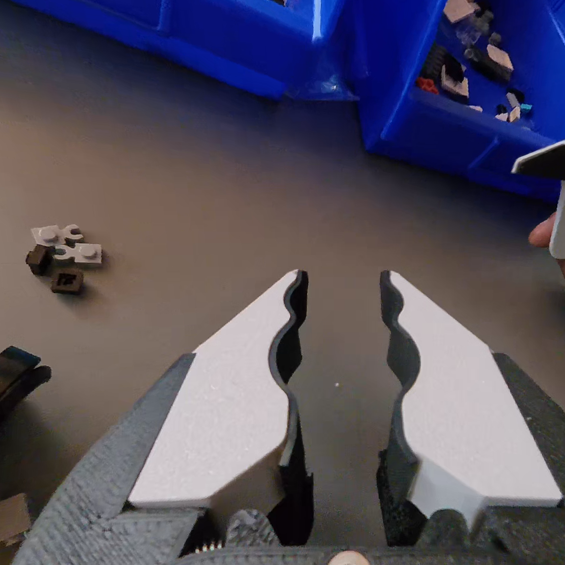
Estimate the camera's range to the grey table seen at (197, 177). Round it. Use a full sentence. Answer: From the viewpoint of this photo, the grey table seen at (197, 177) is 0.19 m away.
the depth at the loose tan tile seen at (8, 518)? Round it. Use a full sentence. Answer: The camera sees the loose tan tile seen at (8, 518) at a depth of 0.11 m.
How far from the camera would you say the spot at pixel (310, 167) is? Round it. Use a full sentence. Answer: The spot at pixel (310, 167) appears at a camera distance of 0.22 m.
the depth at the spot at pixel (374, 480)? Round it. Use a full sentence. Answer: The camera sees the spot at pixel (374, 480) at a depth of 0.14 m.
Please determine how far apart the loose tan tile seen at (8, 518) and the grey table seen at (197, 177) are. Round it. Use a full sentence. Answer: Measured in 3D, the distance from the loose tan tile seen at (8, 518) to the grey table seen at (197, 177) is 0.14 m.
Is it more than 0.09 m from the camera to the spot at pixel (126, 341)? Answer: yes
